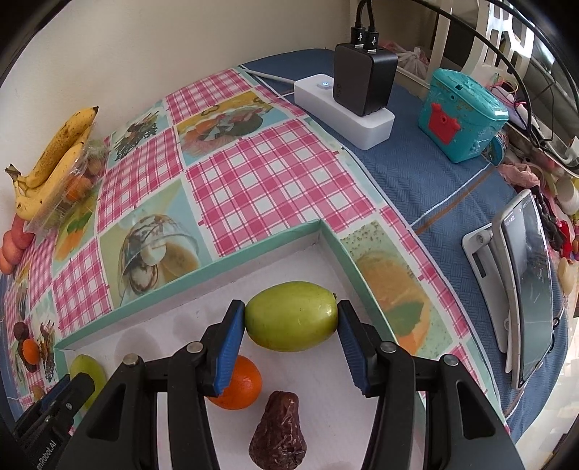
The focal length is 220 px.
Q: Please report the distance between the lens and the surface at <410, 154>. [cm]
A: 18.2 centimeters
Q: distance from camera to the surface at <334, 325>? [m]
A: 0.107 meters
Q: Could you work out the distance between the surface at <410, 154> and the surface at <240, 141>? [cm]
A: 16.8 centimeters
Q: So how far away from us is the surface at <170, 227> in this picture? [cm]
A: 17.1 centimeters
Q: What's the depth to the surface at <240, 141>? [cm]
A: 19.3 centimeters
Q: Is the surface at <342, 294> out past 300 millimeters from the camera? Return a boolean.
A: false
